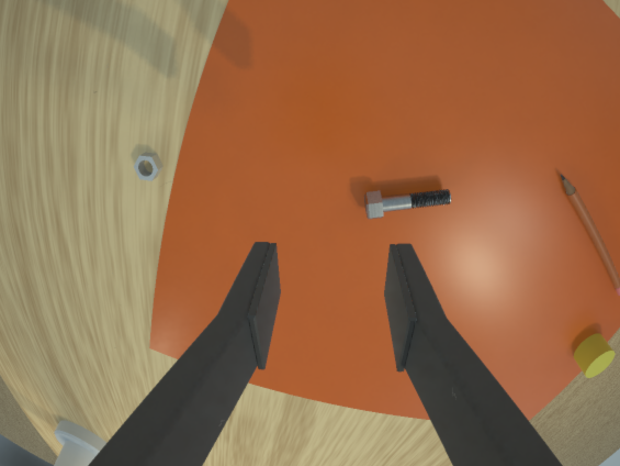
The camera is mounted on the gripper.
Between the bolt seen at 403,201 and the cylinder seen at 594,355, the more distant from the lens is the cylinder.
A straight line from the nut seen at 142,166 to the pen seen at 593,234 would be 0.271 meters long.
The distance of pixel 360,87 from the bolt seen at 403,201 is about 0.057 meters.
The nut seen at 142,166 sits 0.160 meters from the camera.
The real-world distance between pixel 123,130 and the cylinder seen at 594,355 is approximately 0.374 meters.
